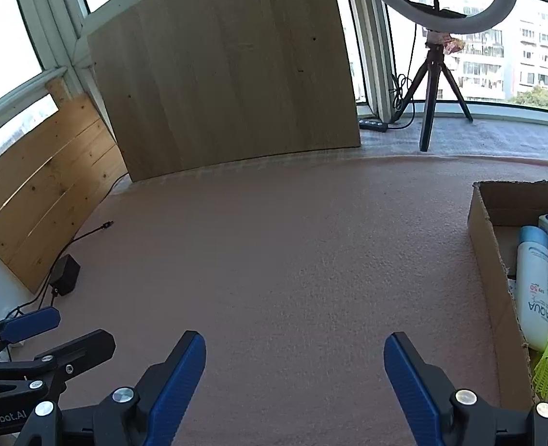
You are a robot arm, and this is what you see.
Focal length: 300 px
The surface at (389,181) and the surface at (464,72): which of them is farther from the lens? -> In terms of distance to the camera, between the surface at (389,181) and the surface at (464,72) the larger belongs to the surface at (464,72).
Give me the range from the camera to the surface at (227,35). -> Looking through the camera, the surface at (227,35) is about 46.5 centimeters away.
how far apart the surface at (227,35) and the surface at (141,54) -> The real-world distance between the surface at (227,35) and the surface at (141,54) is approximately 20.1 centimeters.
